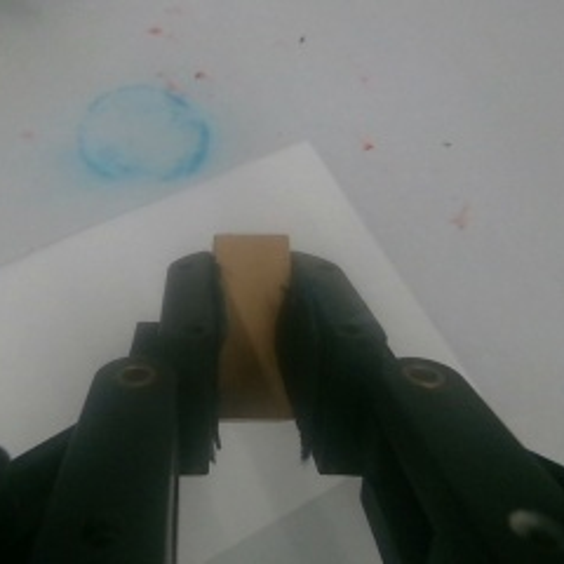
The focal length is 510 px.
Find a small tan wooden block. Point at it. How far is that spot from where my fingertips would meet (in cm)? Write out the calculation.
Where the fingertips would meet: at (248, 311), depth ~ 11.2 cm
Small tan wooden block: at (252, 254), depth ~ 10.7 cm
Ahead = object depth - fingertip depth = 10.7 - 11.2 = -0.5 cm
Right of the fingertips ~ 0.0 cm
Down from the fingertips ~ -1.2 cm
Straight-line distance = sqrt(ahead**2 + right**2 + down**2) = sqrt((-0.5)**2 + 0.0**2 + (-1.2)**2) = 1.3 cm
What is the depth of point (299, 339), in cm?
9.0
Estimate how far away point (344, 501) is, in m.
0.147
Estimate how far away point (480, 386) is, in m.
0.162
